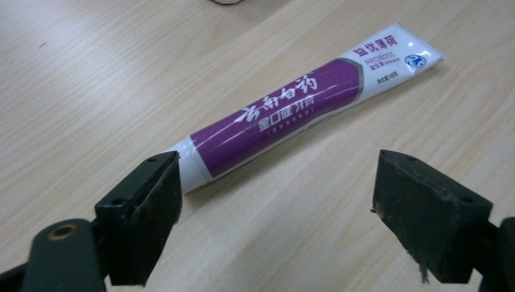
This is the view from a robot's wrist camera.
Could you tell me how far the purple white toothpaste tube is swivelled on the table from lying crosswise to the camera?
31 degrees.

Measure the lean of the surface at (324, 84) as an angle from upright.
68 degrees.

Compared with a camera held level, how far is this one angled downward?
60 degrees.

